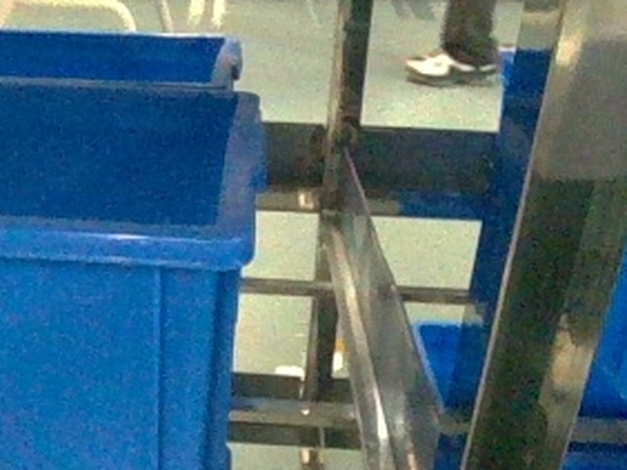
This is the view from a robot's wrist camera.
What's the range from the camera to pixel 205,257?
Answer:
39.2 cm.
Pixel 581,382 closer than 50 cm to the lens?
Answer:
Yes.
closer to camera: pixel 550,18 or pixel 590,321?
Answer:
Pixel 550,18.
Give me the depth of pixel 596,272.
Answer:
31.4 cm.
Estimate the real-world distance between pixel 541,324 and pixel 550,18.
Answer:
10.8 cm.
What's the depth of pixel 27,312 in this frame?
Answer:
41.0 cm.
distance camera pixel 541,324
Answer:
32.6 cm.
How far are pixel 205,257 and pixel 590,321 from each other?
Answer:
15.9 cm.
